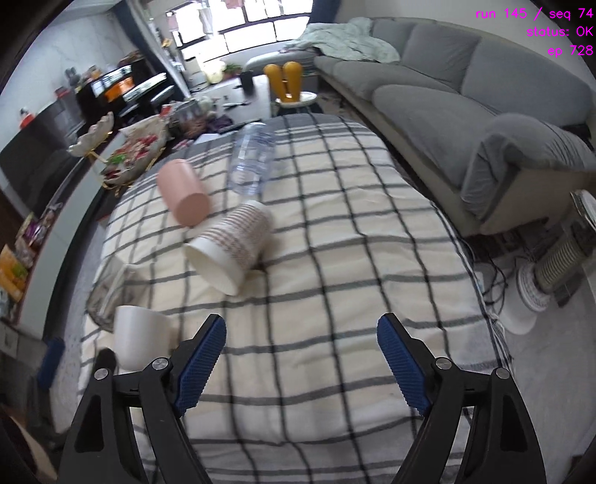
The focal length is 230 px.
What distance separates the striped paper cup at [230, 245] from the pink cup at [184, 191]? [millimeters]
Measured point to point, the striped paper cup at [230, 245] and the pink cup at [184, 191] are 138mm apart.
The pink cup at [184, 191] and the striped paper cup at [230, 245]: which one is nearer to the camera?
Of the pink cup at [184, 191] and the striped paper cup at [230, 245], nearest the camera position is the striped paper cup.
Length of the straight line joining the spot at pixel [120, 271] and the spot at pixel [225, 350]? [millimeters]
Measured in 3D, the distance from the spot at pixel [120, 271] to the spot at pixel [225, 350] is 198mm.
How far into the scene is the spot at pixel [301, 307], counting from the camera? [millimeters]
The depth of the spot at pixel [301, 307] is 223mm.
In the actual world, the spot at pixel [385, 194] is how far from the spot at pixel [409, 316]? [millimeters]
From the spot at pixel [385, 194] to the spot at pixel [409, 316] it is 168mm.
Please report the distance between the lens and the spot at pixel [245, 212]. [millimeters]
In camera coordinates, the spot at pixel [245, 212] has a depth of 234mm.
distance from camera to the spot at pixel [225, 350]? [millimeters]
Measured from the camera, the spot at pixel [225, 350] is 207mm away.
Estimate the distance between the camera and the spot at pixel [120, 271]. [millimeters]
From the viewpoint of this photo, the spot at pixel [120, 271] is 249mm away.
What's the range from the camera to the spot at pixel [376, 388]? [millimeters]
The spot at pixel [376, 388] is at a depth of 170mm.
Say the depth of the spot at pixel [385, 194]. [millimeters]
The spot at pixel [385, 194] sits 289mm from the camera.
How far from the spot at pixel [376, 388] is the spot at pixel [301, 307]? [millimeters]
The 3D distance between the spot at pixel [301, 307] and the spot at pixel [376, 388] comes to 107mm.
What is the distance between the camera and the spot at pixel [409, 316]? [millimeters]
From where the picture was taken, the spot at pixel [409, 316] is about 200mm away.
